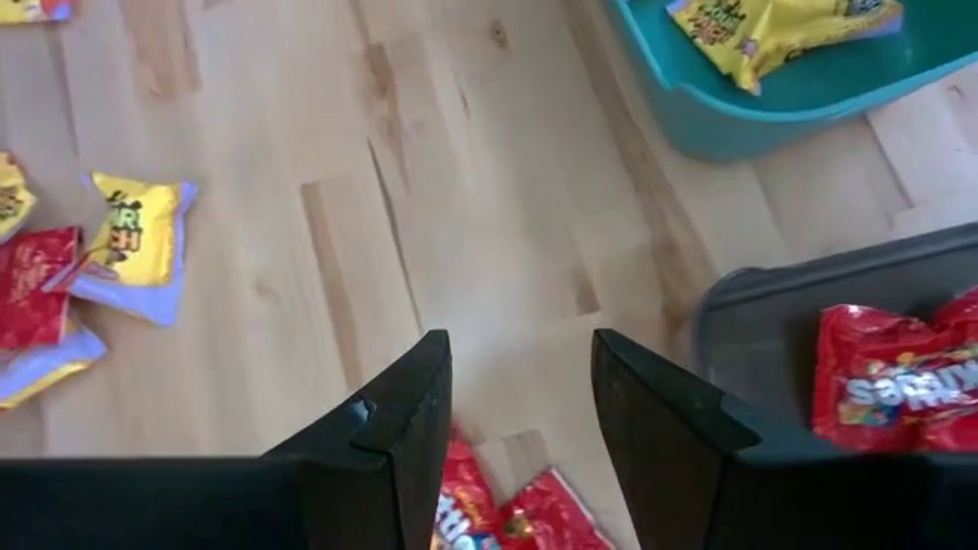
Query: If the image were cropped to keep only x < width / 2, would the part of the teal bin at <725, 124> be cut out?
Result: yes
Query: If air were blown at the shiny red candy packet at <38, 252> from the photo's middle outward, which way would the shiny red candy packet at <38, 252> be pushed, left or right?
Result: left
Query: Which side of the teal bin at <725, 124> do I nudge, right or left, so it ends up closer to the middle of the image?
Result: right
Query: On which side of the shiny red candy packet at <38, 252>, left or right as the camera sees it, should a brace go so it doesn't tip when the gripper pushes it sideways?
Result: left
